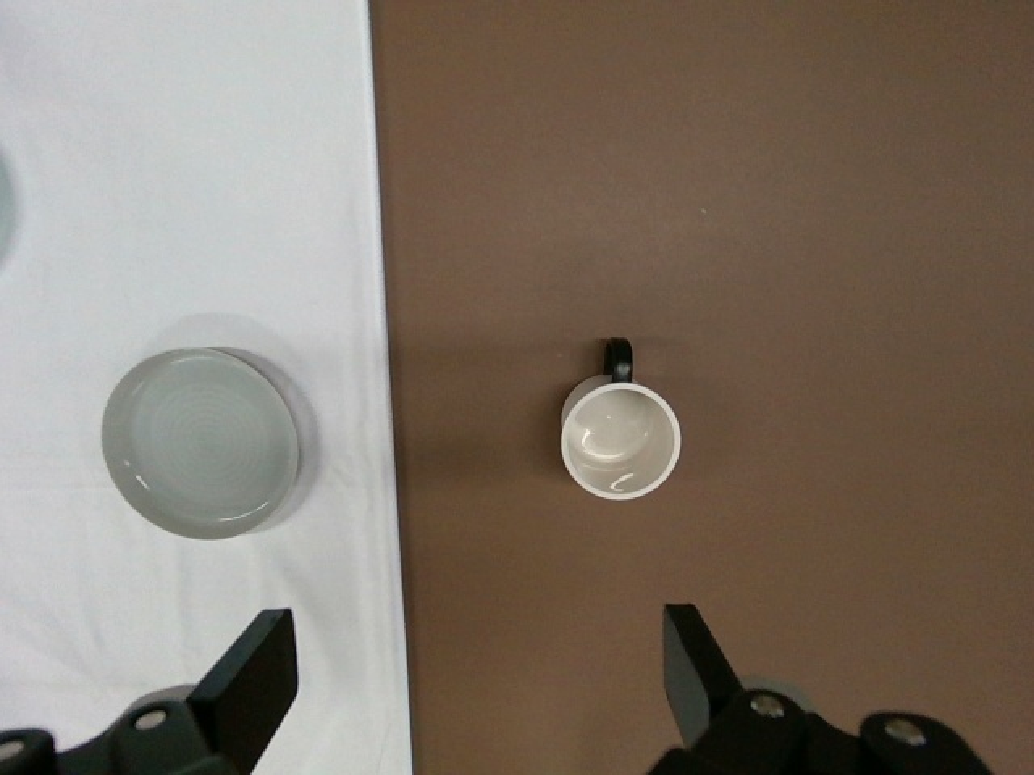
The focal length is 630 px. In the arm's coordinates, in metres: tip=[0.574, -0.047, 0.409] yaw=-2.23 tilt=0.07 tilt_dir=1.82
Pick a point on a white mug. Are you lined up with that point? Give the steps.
White mug: pixel (619, 428)
Going straight down, the gripper lands at: (523, 379)
Offset right in the image ≈ 0.089 m
Offset up in the image ≈ -0.046 m
Image right, in the arm's axes = (cos(yaw), sin(yaw)) = (cos(-2.23), sin(-2.23)) = (-0.612, -0.790)
Image up, in the arm's axes = (-sin(yaw), cos(yaw)) = (0.790, -0.612)
Move = offset right · image right + offset up · image up = 0.089 · (-0.612, -0.790) + (-0.046) · (0.790, -0.612) = (-0.091, -0.042) m
Goal = tip + move = (0.574, -0.047) + (-0.091, -0.042) = (0.483, -0.089) m
Length of the move = √((-0.091)² + (-0.042)²) = 0.100 m
Lined up (within 0.02 m)? 0.100 ≥ 0.02, so no
